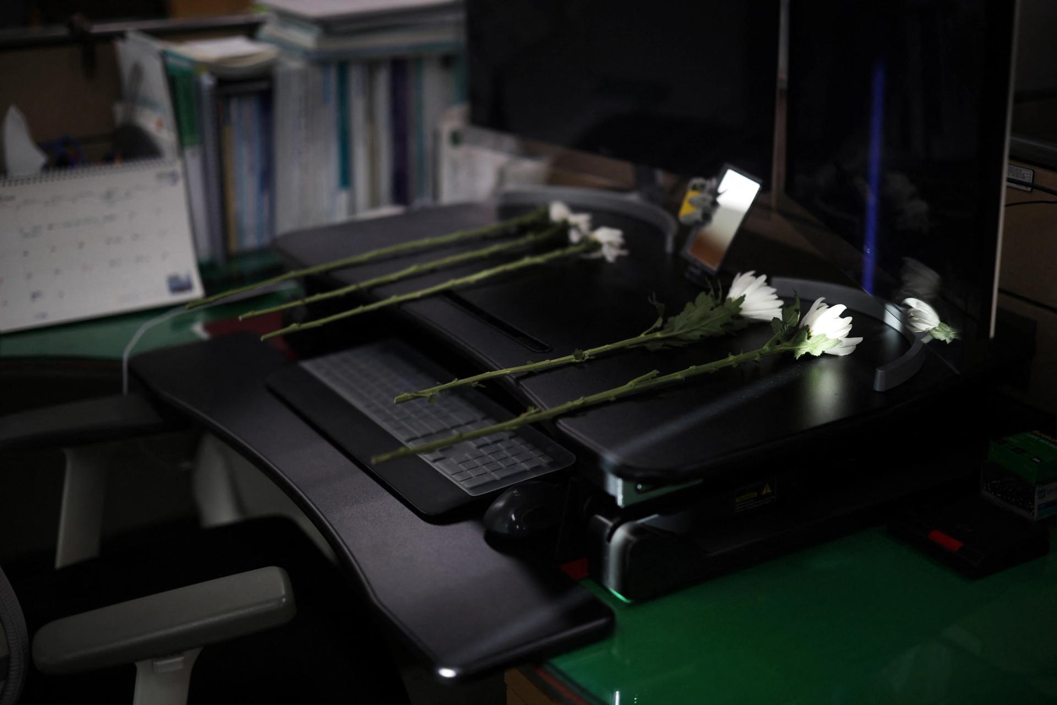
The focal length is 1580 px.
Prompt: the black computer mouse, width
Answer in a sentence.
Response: From the image, the width of the black computer mouse is estimated at 0.06 m.

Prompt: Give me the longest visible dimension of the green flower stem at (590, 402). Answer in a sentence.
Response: Lengthwise, the green flower stem at (590, 402) comes in at around 0.50 m.

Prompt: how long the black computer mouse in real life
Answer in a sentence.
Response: Based on the photo, the length of the black computer mouse is estimated at 0.10 m.

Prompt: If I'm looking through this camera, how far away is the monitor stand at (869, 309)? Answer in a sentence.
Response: The camera depth at the monitor stand at (869, 309) is 2.03 m.

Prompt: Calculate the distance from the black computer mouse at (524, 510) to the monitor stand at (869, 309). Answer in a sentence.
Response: Taking depth into account, the black computer mouse at (524, 510) and the monitor stand at (869, 309) are 0.56 m apart.

